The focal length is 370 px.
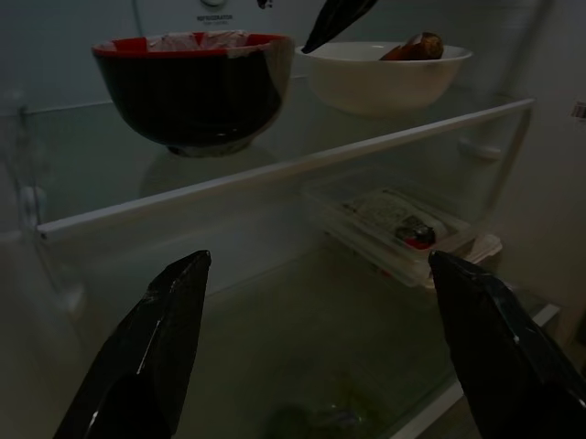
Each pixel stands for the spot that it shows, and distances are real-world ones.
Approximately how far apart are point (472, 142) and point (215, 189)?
36.7 cm

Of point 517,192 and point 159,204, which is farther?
point 517,192

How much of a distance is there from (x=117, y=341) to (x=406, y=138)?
0.301m

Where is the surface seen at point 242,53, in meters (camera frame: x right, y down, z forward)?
(-0.033, -0.099, 0.227)

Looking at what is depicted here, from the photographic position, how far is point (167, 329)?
0.074 m

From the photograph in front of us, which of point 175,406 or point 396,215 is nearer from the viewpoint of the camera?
point 175,406

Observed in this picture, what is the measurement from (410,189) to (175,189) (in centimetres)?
39.6

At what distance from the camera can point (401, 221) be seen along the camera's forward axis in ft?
1.527

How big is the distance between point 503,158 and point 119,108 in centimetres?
41.6

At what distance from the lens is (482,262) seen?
1.565ft

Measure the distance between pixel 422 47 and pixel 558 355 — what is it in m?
0.294

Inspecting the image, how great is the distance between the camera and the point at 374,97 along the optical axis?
0.317 m

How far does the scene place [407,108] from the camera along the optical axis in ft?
1.083

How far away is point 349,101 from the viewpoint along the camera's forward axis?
0.324 m

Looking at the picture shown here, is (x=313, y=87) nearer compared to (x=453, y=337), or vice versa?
(x=453, y=337)

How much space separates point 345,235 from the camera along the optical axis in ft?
1.634

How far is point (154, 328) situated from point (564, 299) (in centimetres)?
51.3

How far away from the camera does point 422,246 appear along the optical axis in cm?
42.5

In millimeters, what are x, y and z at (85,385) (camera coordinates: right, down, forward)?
(-36, 29, 63)

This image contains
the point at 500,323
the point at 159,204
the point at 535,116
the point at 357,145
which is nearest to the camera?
the point at 500,323

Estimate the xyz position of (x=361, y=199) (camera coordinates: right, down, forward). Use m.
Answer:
(0.090, -0.023, 0.520)

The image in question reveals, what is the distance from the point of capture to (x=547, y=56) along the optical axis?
384mm

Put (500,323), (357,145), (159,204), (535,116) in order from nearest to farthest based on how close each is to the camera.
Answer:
(500,323) < (159,204) < (357,145) < (535,116)
